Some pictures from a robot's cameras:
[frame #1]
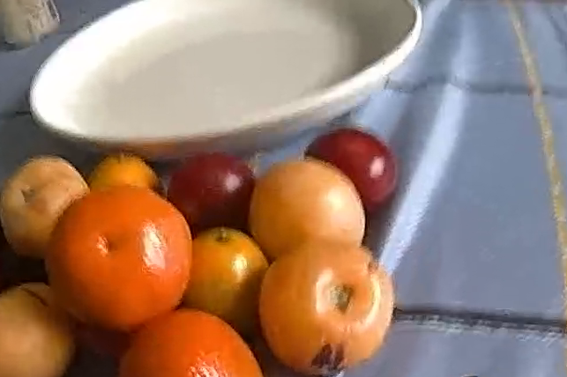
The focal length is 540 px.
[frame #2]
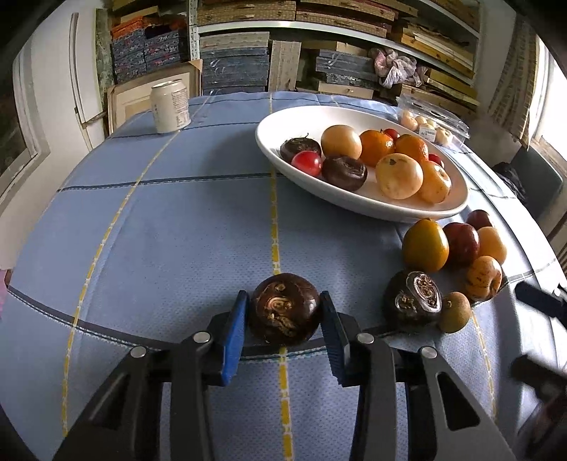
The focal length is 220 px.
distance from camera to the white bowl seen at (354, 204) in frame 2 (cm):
14.7
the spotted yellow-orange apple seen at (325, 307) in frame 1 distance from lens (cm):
16.6
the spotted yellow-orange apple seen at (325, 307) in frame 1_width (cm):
4.4
